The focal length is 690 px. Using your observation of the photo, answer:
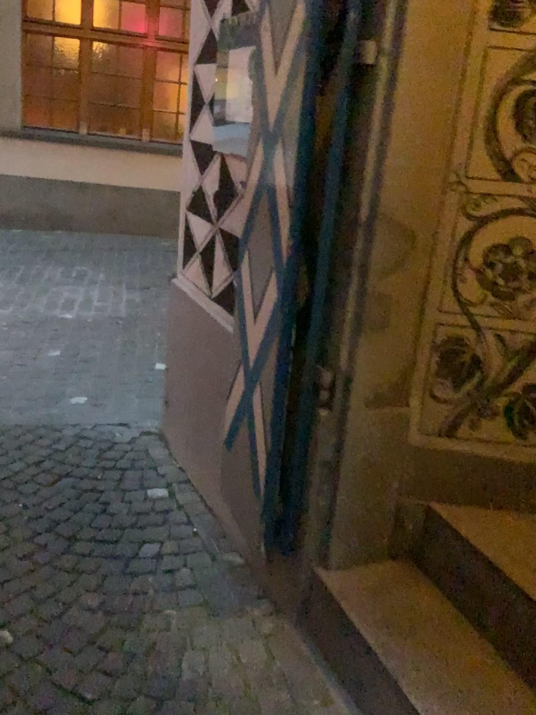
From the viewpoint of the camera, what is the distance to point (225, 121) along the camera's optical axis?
7.48ft

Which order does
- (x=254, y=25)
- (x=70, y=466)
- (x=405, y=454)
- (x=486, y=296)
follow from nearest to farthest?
(x=486, y=296), (x=405, y=454), (x=254, y=25), (x=70, y=466)

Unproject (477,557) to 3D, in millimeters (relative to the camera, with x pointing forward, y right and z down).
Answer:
(1654, 501, 479)

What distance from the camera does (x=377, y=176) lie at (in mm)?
1520

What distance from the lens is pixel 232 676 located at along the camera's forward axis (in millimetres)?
1698

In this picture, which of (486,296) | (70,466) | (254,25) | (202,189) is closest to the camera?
(486,296)

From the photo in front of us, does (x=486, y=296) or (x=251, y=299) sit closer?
(x=486, y=296)

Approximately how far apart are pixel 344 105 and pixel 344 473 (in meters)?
0.88

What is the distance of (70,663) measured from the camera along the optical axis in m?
1.73

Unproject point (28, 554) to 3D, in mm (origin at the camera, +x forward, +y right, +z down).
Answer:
(2173, -756, 620)

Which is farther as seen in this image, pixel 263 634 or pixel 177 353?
pixel 177 353

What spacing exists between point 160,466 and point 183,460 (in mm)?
102

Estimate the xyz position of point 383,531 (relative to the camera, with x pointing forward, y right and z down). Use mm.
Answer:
(1855, 311, 468)

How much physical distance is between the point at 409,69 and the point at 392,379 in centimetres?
71

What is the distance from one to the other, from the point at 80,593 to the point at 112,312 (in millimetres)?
3109

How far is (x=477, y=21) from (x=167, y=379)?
1.90 metres

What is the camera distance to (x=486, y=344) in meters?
1.69

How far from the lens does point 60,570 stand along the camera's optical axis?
211cm

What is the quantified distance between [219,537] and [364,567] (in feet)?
2.01

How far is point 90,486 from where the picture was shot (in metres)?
2.61

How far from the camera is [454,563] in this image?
173 centimetres

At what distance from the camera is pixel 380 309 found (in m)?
1.65

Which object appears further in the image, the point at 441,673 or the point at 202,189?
the point at 202,189
